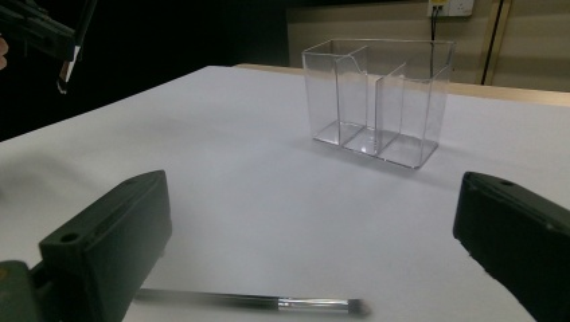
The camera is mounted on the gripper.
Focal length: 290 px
Who's closer to the camera, the pen @ (352, 306) or the organizer @ (377, 79)?
Options: the organizer | the pen

the pen

How wide should I open the fingers to get around the organizer @ (377, 79)?
Options: 5cm | 13cm | 8cm

13cm

